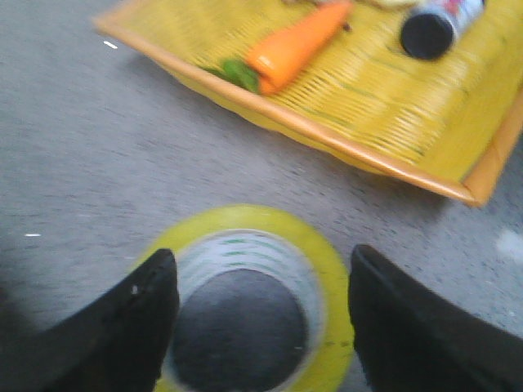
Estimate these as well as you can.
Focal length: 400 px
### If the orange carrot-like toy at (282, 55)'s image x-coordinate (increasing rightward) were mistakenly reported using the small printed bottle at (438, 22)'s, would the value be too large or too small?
Too large

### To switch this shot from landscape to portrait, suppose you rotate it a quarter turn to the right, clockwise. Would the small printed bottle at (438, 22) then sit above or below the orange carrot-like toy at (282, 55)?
Below

